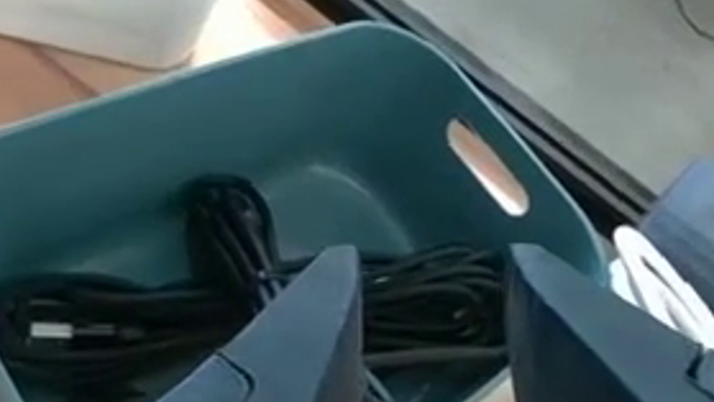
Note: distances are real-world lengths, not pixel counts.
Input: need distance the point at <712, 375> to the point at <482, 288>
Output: Estimated: 246 mm.
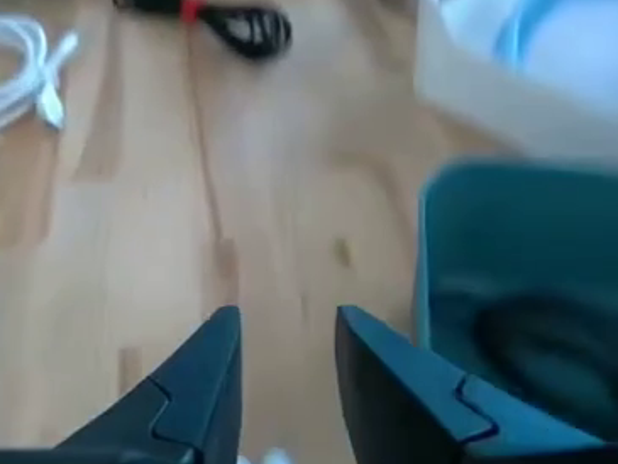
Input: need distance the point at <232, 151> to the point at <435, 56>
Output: Estimated: 153 mm.
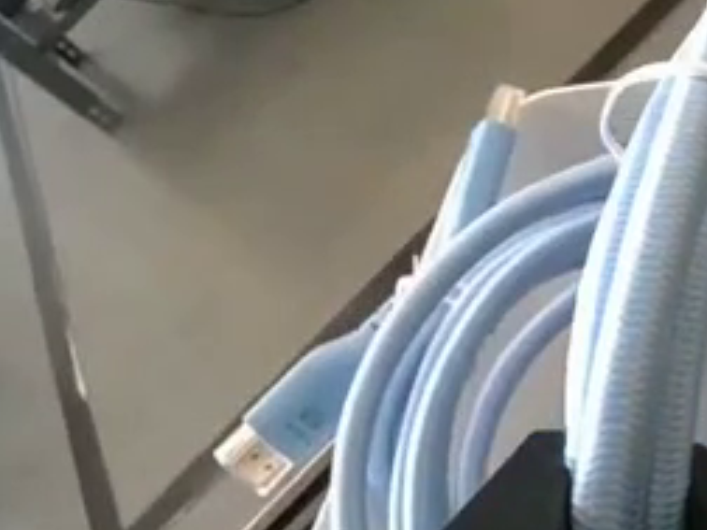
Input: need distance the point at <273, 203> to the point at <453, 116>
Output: Estimated: 498 mm.
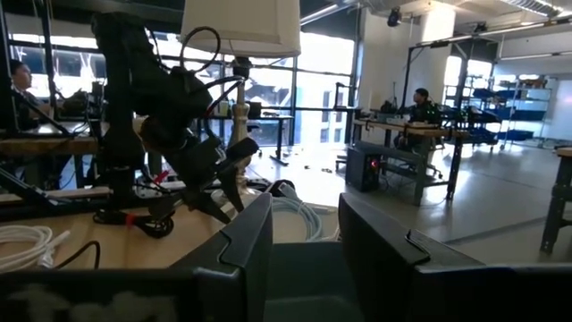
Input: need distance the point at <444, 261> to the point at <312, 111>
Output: Estimated: 5303 mm.
